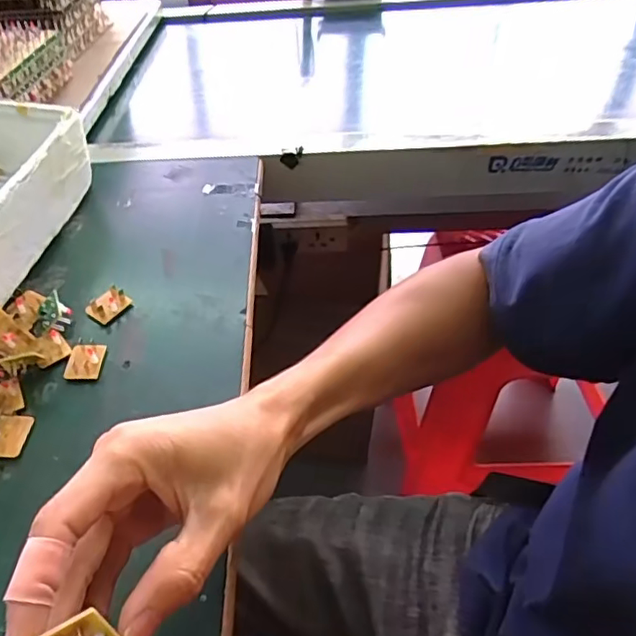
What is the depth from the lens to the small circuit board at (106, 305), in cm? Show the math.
Opposite edges: (91, 319), (124, 292)
True size across the line of sight ≈ 3.3 cm
Apparent size = √((124 - 91)² + (319 - 292)²) = 43 px
Focal length ≈ 560 px
Depth = focal length × true size / apparent size = 560 × 3.3 / 43 = 43.0 cm
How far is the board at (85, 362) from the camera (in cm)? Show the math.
Opposite edges: (64, 379), (107, 346)
True size across the line of sight ≈ 3.9 cm
Apparent size = √((107 - 64)² + (379 - 346)²) = 54 px
Depth = focal length × true size / apparent size = 560 × 3.9 / 54 = 40.4 cm
